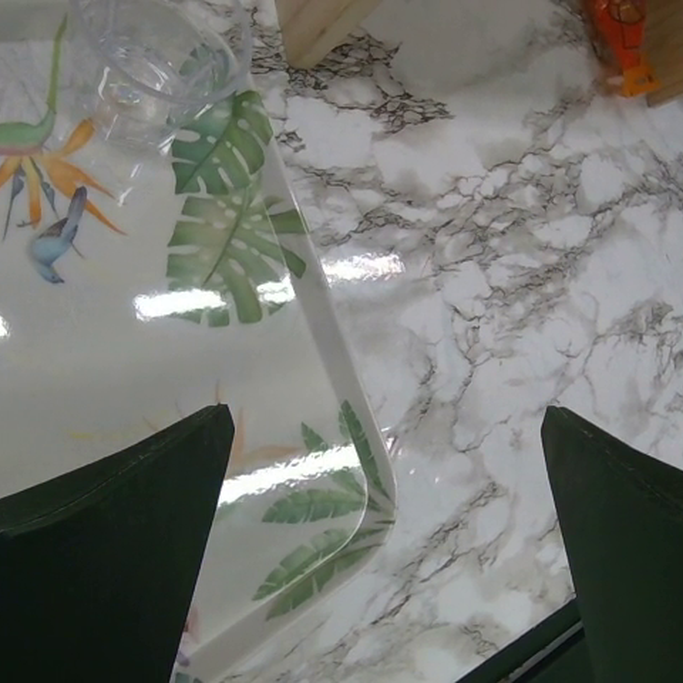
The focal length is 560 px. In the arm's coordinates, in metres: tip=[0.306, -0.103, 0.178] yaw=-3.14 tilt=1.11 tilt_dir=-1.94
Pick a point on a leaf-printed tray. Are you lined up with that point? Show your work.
Leaf-printed tray: at (131, 290)
Going straight down, the gripper lands at: (208, 414)
Offset right in the picture ≈ -0.039 m
Offset up in the picture ≈ 0.056 m
Picture right, in the arm's axes = (cos(yaw), sin(yaw)) = (cos(-3.14), sin(-3.14)) = (-1.000, -0.002)
Picture up, in the arm's axes = (-sin(yaw), cos(yaw)) = (0.002, -1.000)
Move = offset right × picture right + offset up × picture up = -0.039 × (-1.000, -0.002) + 0.056 × (0.002, -1.000) = (0.039, -0.056) m
Target = tip + move = (0.306, -0.103) + (0.039, -0.056) = (0.345, -0.159) m
Length of the move = √(0.039² + (-0.056)²) = 0.068 m
Lined up (within 0.02 m)? 0.068 ≥ 0.02, so no
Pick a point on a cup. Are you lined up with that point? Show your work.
Cup: at (147, 64)
Going straight down, the gripper lands at: (208, 414)
Offset right in the picture ≈ -0.039 m
Offset up in the picture ≈ 0.165 m
Picture right, in the arm's axes = (cos(yaw), sin(yaw)) = (cos(-3.14), sin(-3.14)) = (-1.000, -0.002)
Picture up, in the arm's axes = (-sin(yaw), cos(yaw)) = (0.002, -1.000)
Move = offset right × picture right + offset up × picture up = -0.039 × (-1.000, -0.002) + 0.165 × (0.002, -1.000) = (0.039, -0.165) m
Target = tip + move = (0.306, -0.103) + (0.039, -0.165) = (0.345, -0.268) m
Length of the move = √(0.039² + (-0.165)²) = 0.170 m
Lined up (within 0.02 m)? 0.170 ≥ 0.02, so no
